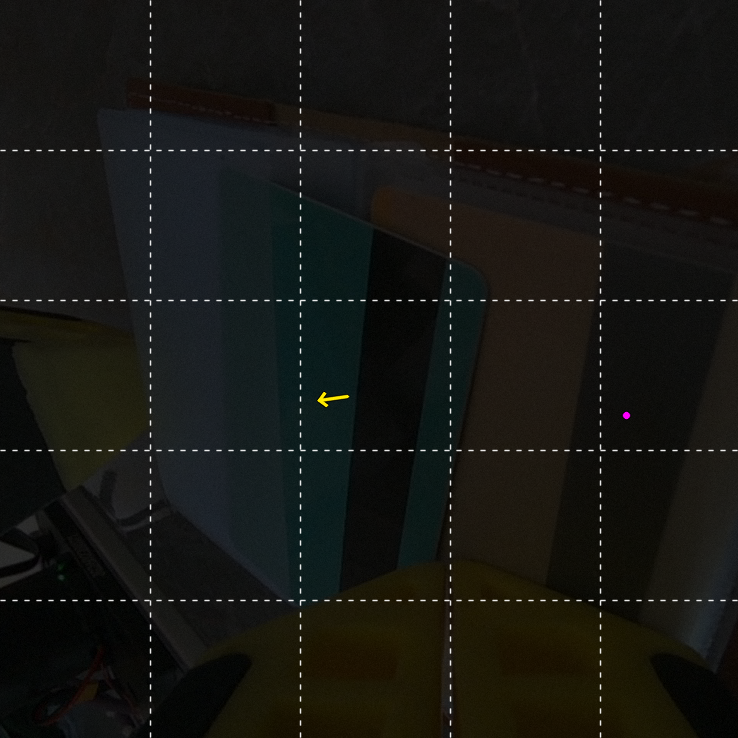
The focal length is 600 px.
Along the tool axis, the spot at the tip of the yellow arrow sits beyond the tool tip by 17 mm.
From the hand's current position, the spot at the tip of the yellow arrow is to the left.
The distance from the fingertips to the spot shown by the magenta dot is 45 mm.
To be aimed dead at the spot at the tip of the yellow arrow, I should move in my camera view up.
